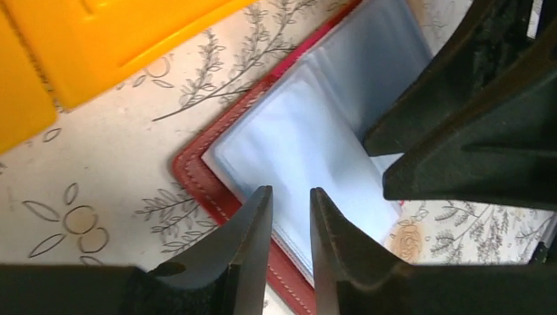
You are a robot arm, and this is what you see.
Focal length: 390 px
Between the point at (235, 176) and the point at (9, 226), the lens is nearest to the point at (9, 226).
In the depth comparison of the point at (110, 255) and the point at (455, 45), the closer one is the point at (110, 255).
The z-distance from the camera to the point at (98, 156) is 5 inches.
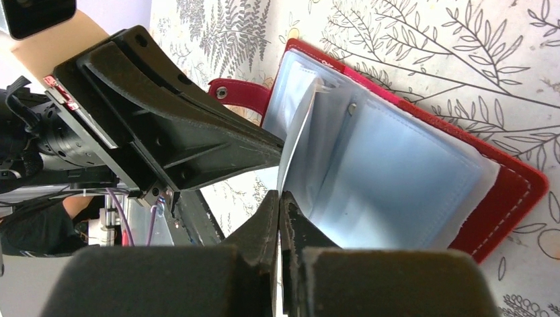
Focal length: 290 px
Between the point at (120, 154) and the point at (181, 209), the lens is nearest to the point at (120, 154).
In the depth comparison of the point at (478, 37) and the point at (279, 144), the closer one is the point at (478, 37).
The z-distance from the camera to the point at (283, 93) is 8 inches.
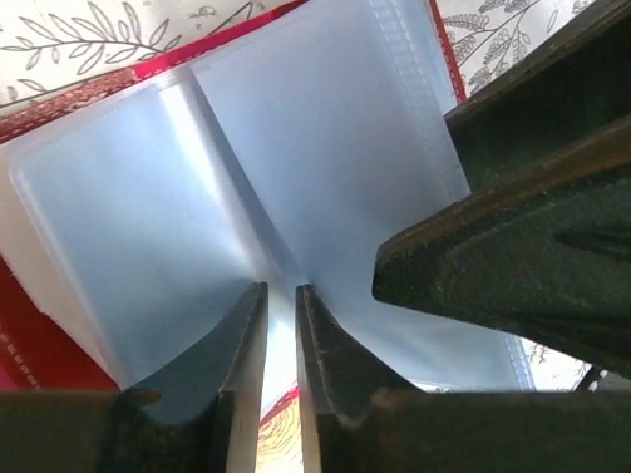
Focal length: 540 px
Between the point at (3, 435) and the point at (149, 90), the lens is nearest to the point at (3, 435).
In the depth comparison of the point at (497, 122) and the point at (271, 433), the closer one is the point at (497, 122).
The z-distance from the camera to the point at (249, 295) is 5 inches.
